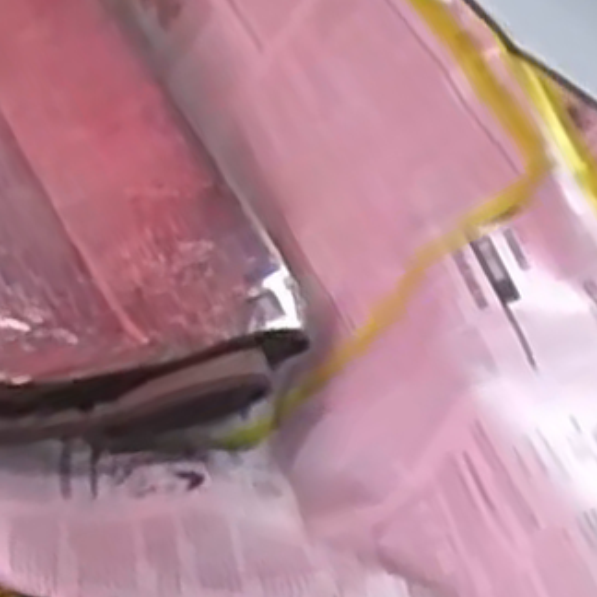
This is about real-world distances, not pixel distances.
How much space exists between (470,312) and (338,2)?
367mm

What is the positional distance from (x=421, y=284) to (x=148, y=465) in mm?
214

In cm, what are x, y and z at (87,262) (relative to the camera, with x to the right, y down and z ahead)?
(-15.6, -2.6, 101.3)

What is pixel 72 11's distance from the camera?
1.168 metres

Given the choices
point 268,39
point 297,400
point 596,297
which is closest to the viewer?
point 596,297

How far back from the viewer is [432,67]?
3.486ft

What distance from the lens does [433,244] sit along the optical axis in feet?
2.957

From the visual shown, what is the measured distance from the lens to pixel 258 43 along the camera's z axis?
1.159m

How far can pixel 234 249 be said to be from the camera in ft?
3.271

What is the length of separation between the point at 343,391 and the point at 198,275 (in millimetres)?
166

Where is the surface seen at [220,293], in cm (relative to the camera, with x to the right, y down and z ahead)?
(-5.7, -0.3, 99.9)

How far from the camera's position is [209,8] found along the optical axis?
47.65 inches

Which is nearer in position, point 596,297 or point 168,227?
point 596,297

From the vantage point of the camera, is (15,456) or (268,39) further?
(268,39)

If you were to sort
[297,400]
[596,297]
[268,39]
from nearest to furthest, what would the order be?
[596,297] < [297,400] < [268,39]

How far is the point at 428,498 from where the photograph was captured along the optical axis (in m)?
0.839

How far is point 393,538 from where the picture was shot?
85.1 centimetres

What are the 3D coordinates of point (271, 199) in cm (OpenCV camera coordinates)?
(-2.0, -7.4, 104.6)

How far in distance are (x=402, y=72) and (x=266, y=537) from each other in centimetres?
41.5

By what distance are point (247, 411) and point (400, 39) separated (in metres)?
0.332

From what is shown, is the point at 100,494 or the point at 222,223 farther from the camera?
the point at 222,223

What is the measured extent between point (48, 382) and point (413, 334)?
24.8cm

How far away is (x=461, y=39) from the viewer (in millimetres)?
1008
